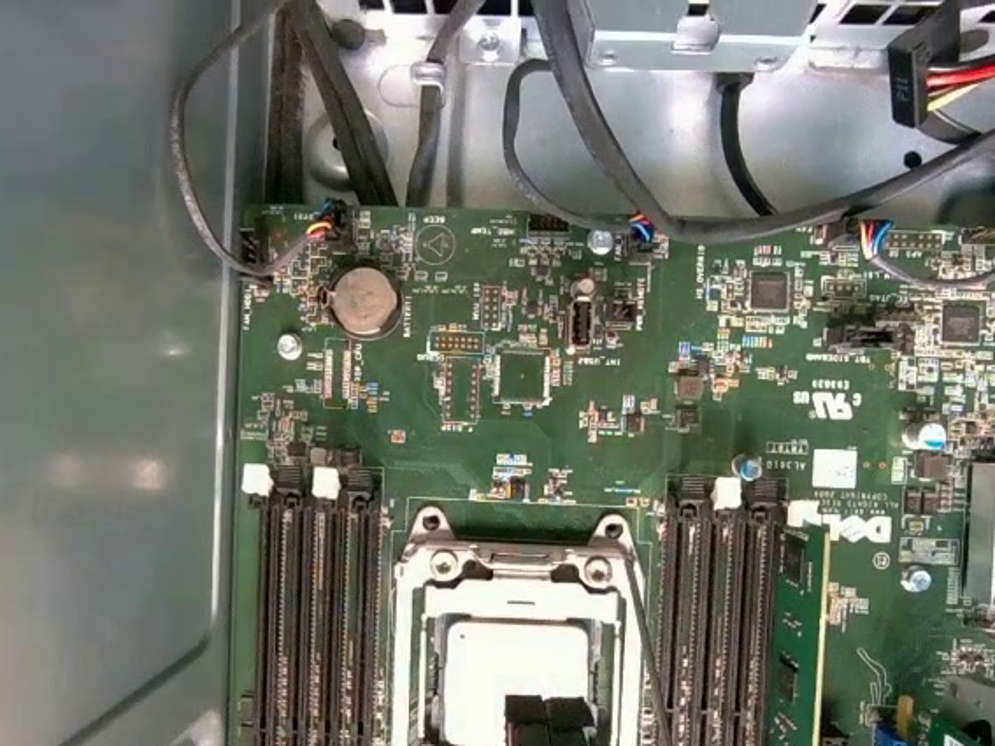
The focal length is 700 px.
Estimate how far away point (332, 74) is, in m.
0.217
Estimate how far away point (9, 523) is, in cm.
12.4
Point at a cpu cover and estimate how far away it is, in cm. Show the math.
Position in the image: (520, 571)
Opposite edges: (394, 646), (640, 654)
Span in the image = sqrt((640 - 394)^2 + (654 - 646)^2) = 246 px
Real span: about 7.5 cm
Distance = focal length * real span / span in the image = 700 * 7.5 / 246 = 21.3 cm
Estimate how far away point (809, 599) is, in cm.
18.5
